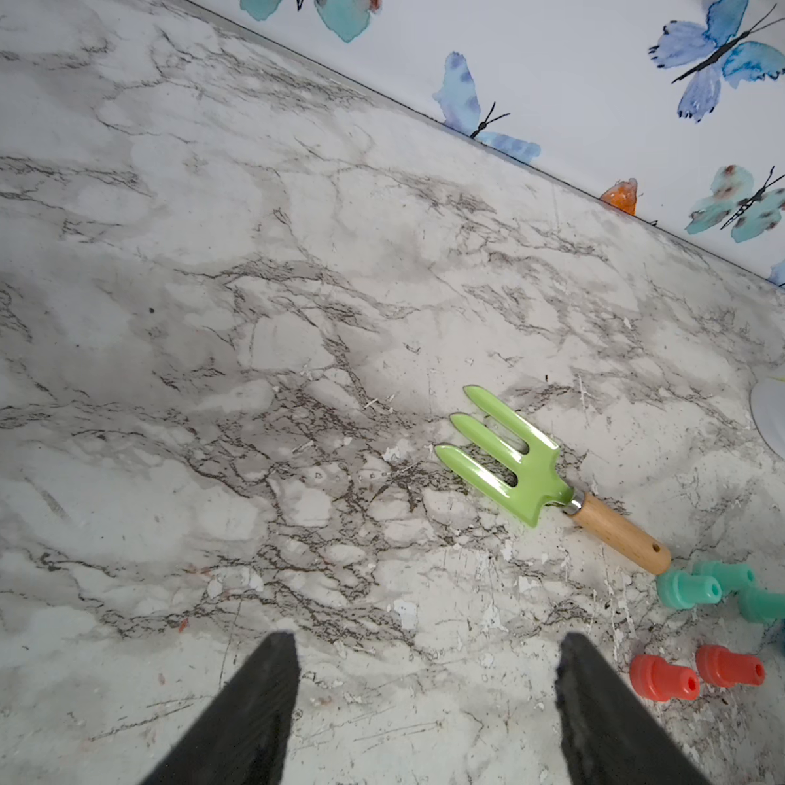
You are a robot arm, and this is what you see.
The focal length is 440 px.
TCP lateral offset to the green fork	0.087 metres right
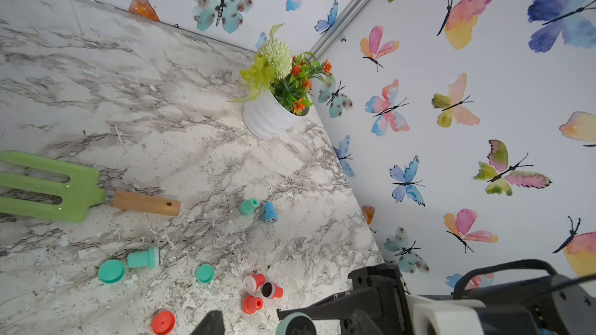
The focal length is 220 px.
TCP lateral offset to the green fork	0.256 metres left
